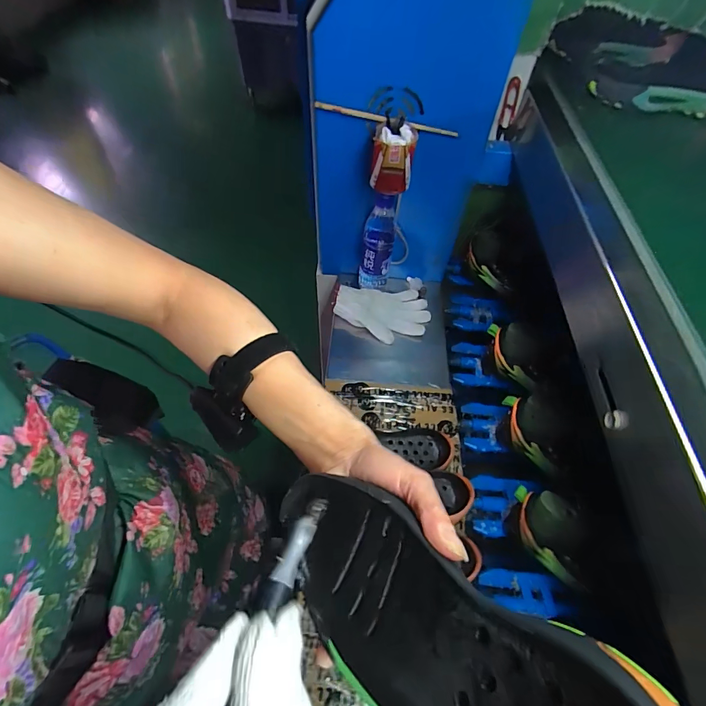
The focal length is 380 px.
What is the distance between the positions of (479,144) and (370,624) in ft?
2.174

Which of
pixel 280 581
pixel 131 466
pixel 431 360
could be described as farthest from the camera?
pixel 431 360

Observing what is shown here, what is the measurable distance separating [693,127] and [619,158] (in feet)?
0.297

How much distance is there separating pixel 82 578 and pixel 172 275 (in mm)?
226

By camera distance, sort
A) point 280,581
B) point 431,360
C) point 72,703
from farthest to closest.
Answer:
point 431,360
point 72,703
point 280,581

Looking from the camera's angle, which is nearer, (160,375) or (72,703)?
(72,703)

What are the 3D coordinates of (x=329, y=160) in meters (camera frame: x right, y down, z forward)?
(-0.042, -0.344, 0.682)

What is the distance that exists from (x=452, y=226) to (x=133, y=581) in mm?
737

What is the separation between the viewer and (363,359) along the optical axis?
3.728ft

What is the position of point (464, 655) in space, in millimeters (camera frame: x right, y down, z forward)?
(55, 149, 189)

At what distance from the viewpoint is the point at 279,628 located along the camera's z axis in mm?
202

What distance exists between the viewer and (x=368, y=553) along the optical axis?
254 mm

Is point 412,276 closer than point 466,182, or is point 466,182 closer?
point 466,182

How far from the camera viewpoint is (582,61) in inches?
25.17

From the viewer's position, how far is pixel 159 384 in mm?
872

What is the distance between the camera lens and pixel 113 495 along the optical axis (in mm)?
325

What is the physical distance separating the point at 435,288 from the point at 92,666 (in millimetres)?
890

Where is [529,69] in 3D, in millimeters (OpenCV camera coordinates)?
(256, -410, 553)

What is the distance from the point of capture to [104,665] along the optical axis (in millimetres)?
261

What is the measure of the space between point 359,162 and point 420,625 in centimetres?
66.9

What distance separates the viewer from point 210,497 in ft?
1.529

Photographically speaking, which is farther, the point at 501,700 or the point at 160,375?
the point at 160,375

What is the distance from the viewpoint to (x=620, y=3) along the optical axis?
498mm
